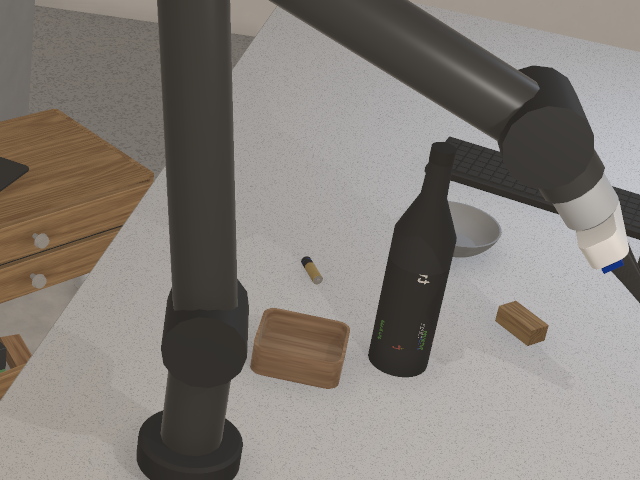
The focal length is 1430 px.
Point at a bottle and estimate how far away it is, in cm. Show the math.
Pixel: (416, 274)
Edge pixels: (389, 252), (450, 266)
Apparent size = √((450 - 389)² + (266 - 252)²) = 63 px
Actual size ≈ 7.4 cm
Distance = focal length · actual size / apparent size = 1430 · 7.4 / 63 = 168.0 cm
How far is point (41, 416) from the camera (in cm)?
159.3
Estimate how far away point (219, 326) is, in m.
1.419
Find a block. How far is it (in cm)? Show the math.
Pixel: (521, 323)
Edge pixels: (499, 306), (544, 340)
Apparent size = √((544 - 499)² + (340 - 306)²) = 56 px
Actual size ≈ 7.5 cm
Distance = focal length · actual size / apparent size = 1430 · 7.5 / 56 = 191.5 cm
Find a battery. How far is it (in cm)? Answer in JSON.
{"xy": [311, 270], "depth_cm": 192.8}
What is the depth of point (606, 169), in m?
2.377
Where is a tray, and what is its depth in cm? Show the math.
Pixel: (300, 348)
Edge pixels: (255, 338), (344, 357)
Apparent size = √((344 - 255)² + (357 - 338)²) = 91 px
Actual size ≈ 11.5 cm
Distance = focal length · actual size / apparent size = 1430 · 11.5 / 91 = 180.7 cm
